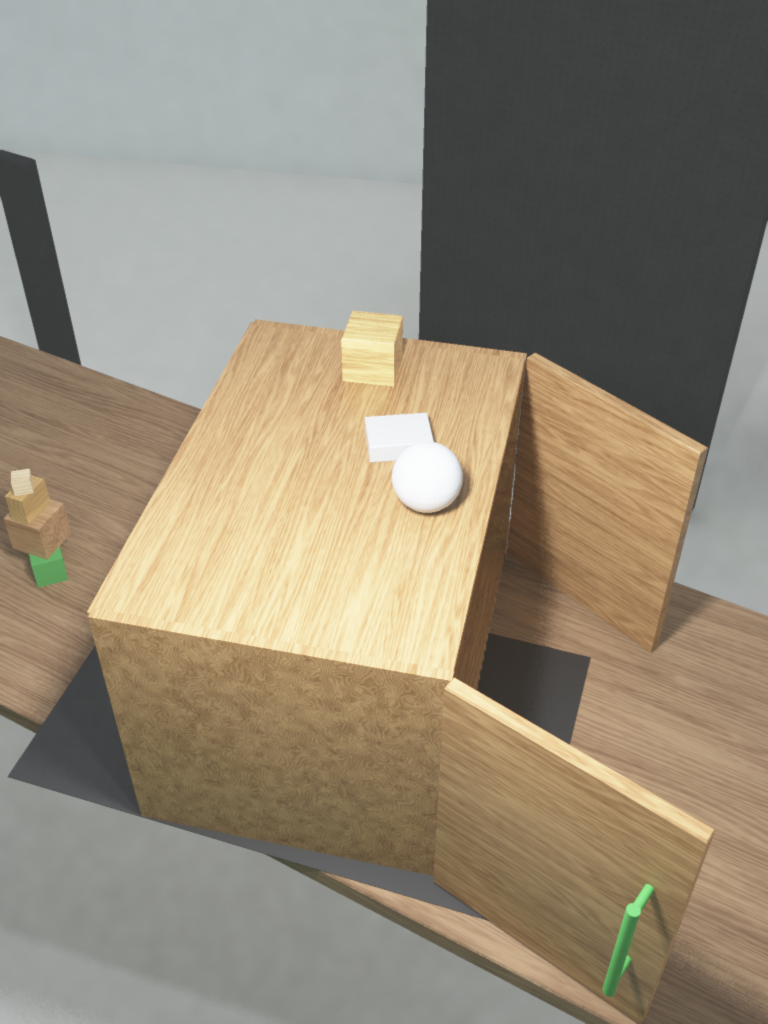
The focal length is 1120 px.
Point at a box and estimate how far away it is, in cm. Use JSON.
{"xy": [395, 434], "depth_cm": 112.2}
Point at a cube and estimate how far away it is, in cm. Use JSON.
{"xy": [22, 482], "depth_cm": 134.9}
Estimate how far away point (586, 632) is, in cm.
137.1
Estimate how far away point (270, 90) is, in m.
3.936
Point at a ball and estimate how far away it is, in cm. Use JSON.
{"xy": [427, 477], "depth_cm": 102.1}
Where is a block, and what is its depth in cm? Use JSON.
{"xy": [28, 502], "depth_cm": 136.6}
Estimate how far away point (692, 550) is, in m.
2.675
